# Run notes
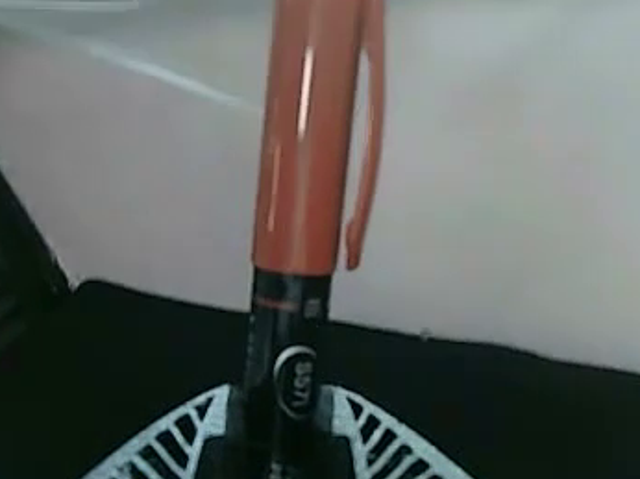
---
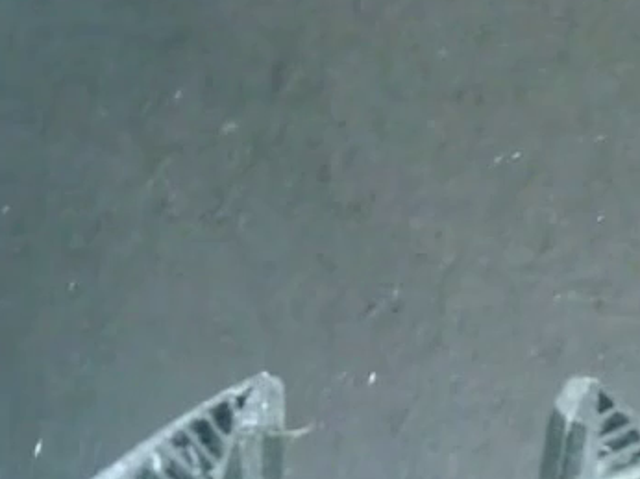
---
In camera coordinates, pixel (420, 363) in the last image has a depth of 292 mm.
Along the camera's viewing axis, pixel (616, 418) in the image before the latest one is 409 mm out.
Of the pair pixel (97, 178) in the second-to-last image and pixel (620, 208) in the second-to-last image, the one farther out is pixel (97, 178) in the second-to-last image.
